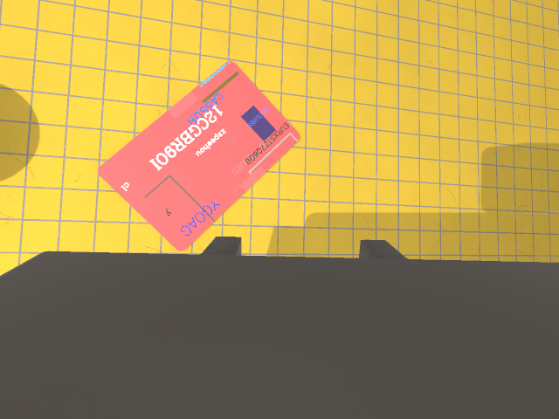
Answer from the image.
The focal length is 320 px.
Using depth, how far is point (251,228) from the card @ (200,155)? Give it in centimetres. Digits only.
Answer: 4.4
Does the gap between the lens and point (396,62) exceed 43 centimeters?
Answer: no
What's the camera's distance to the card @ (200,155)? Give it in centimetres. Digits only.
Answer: 15.7
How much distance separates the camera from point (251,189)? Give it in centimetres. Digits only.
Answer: 16.4
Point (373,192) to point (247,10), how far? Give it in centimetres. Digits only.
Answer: 11.8
